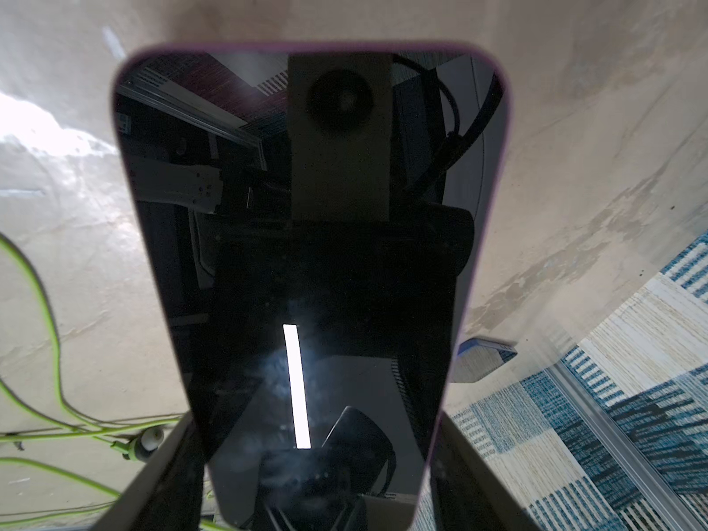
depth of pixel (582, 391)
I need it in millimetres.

roughly 660 mm

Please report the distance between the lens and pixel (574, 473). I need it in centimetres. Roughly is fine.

roughly 61 cm

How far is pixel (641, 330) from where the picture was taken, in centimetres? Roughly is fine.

roughly 52 cm

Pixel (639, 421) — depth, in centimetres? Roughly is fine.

roughly 59 cm

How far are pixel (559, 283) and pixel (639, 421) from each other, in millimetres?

roughly 502 mm

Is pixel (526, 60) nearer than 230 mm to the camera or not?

yep

